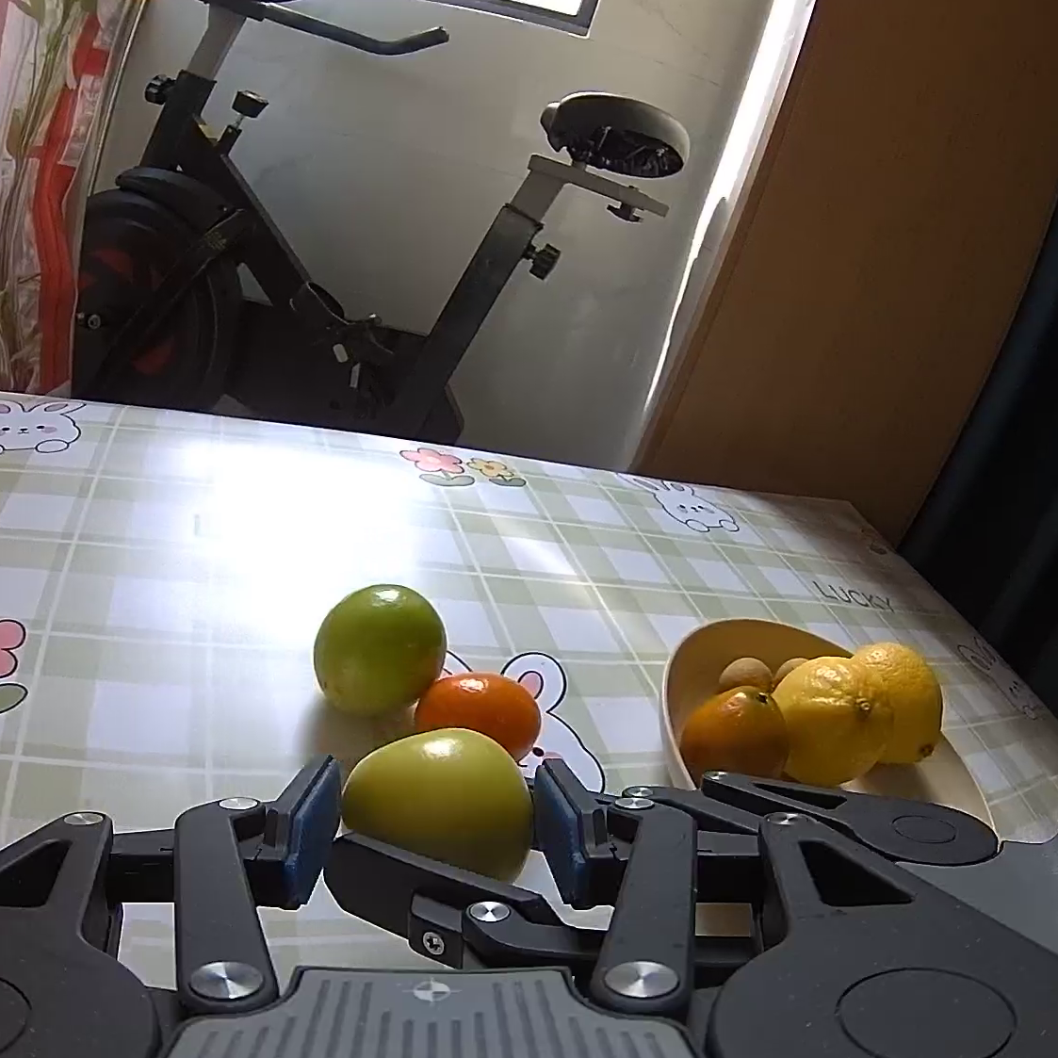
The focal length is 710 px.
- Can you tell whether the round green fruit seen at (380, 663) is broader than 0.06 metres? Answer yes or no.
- No
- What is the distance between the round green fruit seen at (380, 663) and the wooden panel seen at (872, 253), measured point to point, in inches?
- 25.1 inches
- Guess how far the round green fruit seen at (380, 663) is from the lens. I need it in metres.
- 0.235 metres
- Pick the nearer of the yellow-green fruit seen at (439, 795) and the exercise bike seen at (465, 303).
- The yellow-green fruit
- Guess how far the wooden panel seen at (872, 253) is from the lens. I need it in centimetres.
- 52.0 centimetres
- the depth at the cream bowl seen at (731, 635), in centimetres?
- 32.3 centimetres
